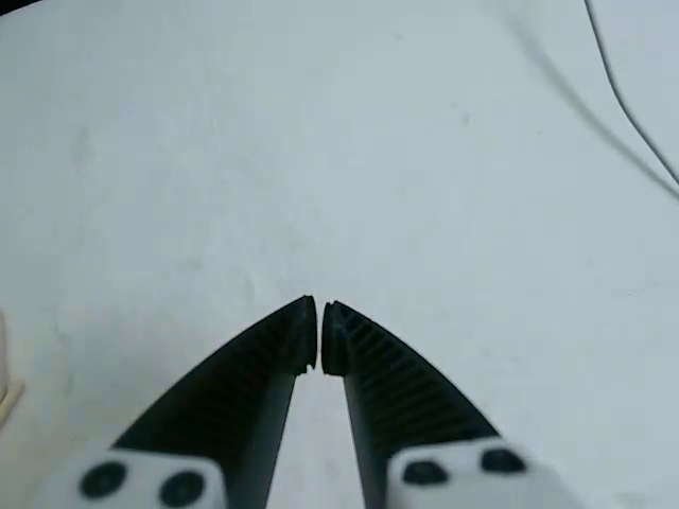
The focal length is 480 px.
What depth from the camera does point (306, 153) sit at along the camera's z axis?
29.7 cm

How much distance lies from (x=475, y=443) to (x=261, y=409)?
40mm

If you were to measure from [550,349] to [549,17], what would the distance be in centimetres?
21.6

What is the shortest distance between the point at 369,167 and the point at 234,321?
12.2cm

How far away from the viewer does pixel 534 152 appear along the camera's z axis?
292 mm

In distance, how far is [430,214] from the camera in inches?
11.16

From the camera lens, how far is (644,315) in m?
0.263

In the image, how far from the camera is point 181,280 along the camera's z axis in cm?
27.7

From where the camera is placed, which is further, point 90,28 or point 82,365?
point 90,28

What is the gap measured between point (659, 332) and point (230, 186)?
0.834 feet

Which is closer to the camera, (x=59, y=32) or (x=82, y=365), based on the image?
(x=82, y=365)

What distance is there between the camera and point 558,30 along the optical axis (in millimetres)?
316

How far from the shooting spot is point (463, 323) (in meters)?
0.266

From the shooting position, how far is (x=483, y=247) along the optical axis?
0.277m

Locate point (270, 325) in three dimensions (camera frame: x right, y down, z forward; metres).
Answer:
(-0.016, 0.020, 0.125)

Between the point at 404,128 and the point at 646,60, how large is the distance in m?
0.162

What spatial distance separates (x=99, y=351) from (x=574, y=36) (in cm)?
34.9

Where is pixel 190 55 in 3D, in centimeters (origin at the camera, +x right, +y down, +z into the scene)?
(-9.4, -12.8, 31.9)

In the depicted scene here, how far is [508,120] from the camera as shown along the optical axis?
0.299 meters

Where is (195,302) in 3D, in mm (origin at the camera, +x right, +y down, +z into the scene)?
(-78, 30, 273)
